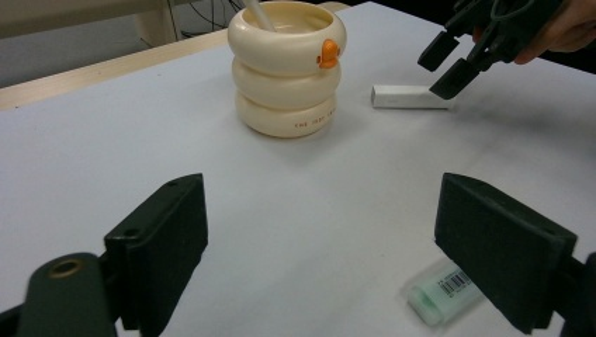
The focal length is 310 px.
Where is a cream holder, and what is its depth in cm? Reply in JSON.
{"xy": [286, 70], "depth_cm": 24.0}
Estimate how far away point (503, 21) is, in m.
0.24
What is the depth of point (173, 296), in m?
0.07
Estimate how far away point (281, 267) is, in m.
0.20
